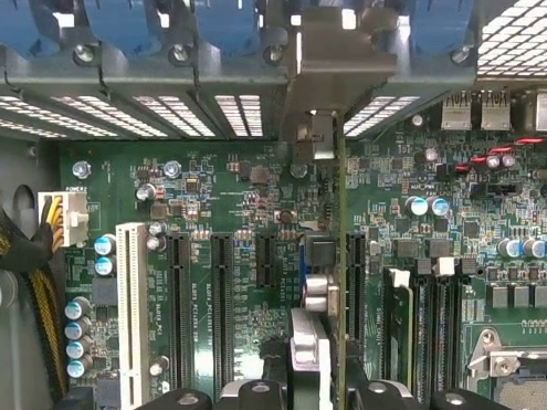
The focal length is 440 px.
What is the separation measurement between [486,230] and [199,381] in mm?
155

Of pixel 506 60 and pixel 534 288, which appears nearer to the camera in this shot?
pixel 506 60

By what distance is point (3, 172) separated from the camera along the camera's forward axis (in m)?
0.172

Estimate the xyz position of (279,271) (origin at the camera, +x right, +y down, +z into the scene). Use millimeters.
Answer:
(3, 31, 205)

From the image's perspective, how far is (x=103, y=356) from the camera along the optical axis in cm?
20.4

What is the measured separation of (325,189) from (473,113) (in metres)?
0.074

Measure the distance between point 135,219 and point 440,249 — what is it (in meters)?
0.143

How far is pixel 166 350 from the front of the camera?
0.204 m

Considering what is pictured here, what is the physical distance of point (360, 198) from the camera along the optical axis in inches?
8.02

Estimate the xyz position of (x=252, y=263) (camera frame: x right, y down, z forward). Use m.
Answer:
(-0.010, 0.028, 0.205)

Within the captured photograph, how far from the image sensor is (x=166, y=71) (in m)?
0.095

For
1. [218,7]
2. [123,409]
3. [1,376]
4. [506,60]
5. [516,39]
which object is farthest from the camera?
[123,409]

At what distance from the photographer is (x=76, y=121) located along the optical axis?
146 millimetres

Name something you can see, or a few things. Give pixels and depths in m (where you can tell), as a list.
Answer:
- gpu (326, 309)
- motherboard (233, 188): 0.203 m

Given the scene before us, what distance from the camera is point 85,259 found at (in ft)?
0.667

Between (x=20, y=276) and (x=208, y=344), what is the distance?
0.281 ft

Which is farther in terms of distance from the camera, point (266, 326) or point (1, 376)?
point (266, 326)

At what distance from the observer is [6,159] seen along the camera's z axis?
0.566 ft
